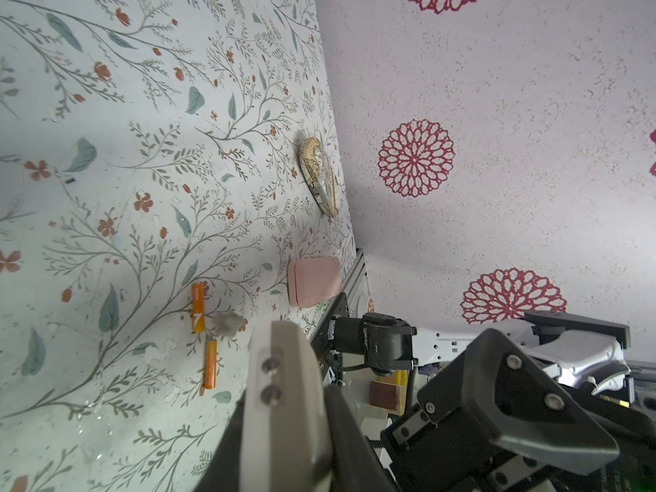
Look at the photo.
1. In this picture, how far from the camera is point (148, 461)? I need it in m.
~0.205 m.
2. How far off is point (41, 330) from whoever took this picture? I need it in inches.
~5.8 in.
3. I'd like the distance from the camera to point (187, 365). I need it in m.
~0.244 m.
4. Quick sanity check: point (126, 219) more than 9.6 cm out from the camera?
Yes.
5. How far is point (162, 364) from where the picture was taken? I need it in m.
~0.220 m.
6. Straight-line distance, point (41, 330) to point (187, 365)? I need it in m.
~0.119 m.
